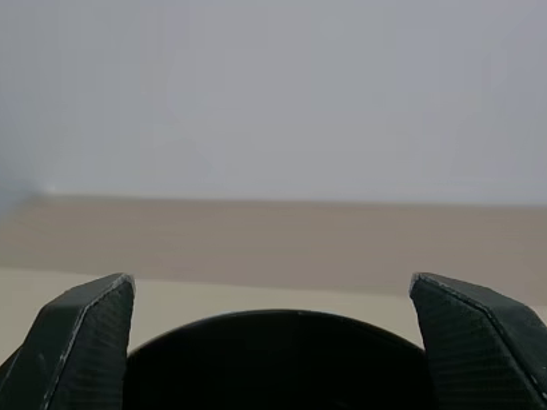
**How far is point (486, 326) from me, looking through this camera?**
3.0 inches

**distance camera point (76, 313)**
2.8 inches

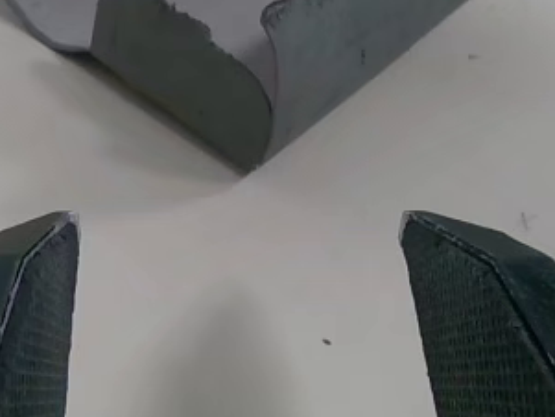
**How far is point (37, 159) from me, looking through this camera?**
6.3 inches

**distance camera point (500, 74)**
7.9 inches

